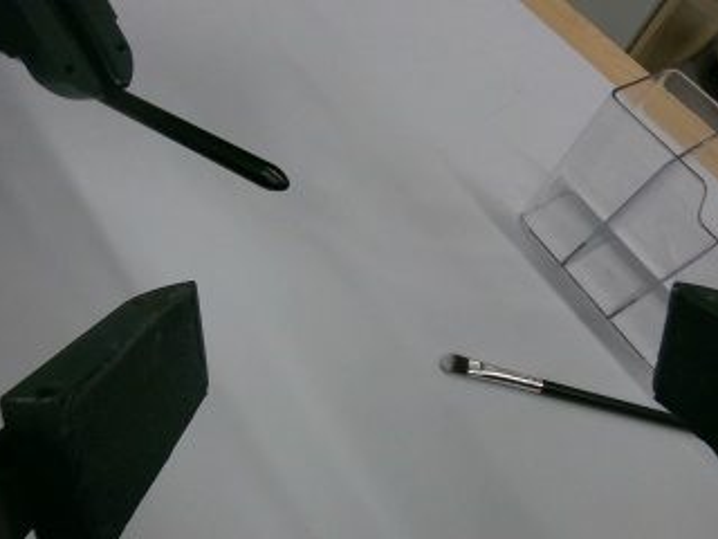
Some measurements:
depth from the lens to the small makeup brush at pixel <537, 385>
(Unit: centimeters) That's 25 centimeters.
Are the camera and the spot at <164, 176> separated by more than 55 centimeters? No.
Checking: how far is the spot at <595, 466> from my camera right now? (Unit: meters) Maybe 0.24 meters.
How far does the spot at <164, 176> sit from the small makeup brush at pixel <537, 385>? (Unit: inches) I'd say 9 inches.
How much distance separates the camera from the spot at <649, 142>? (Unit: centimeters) It's roughly 22 centimeters from the lens.
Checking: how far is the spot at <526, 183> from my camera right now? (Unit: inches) That's 13 inches.
